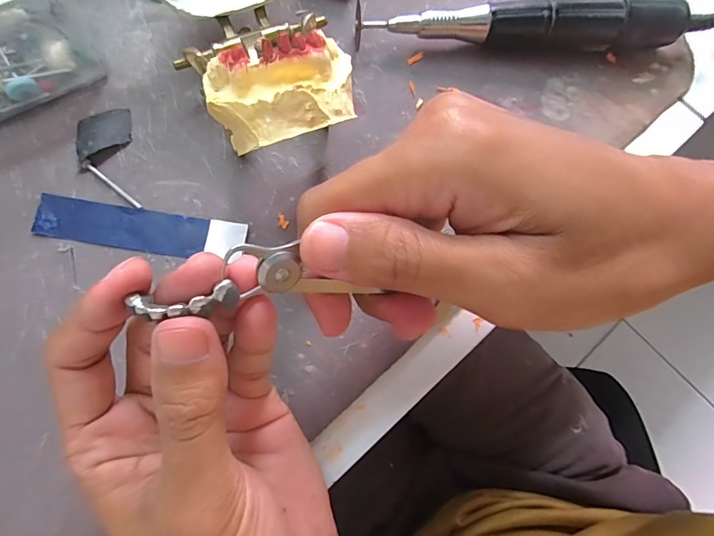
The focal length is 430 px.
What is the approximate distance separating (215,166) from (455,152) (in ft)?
0.48

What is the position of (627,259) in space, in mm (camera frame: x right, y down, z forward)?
(71, -3, 120)

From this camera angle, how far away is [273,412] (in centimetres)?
17.0

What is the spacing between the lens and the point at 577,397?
0.44 m

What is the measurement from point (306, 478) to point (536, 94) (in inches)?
8.84

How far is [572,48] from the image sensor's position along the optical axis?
240 mm

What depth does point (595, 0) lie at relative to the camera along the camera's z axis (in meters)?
0.23

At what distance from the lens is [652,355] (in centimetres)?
102.9

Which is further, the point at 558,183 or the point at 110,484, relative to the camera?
the point at 110,484

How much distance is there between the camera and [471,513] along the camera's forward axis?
0.39 metres

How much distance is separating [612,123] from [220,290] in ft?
0.76

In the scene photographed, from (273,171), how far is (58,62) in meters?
0.12

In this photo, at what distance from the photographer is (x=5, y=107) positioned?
0.21 meters

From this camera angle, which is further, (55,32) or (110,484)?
(55,32)

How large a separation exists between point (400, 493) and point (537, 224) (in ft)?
1.27

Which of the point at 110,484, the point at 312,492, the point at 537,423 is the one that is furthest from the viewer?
the point at 537,423

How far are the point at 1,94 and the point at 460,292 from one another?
0.24m

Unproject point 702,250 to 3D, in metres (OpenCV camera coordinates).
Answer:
(0.099, -0.005, 0.133)

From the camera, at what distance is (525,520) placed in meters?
0.38

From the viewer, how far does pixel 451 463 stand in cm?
43.1

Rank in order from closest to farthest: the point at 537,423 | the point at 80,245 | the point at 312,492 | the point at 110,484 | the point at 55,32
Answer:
the point at 110,484 → the point at 312,492 → the point at 80,245 → the point at 55,32 → the point at 537,423

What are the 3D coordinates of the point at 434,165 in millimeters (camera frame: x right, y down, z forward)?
(20, -26, 112)

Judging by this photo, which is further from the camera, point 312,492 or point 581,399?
point 581,399
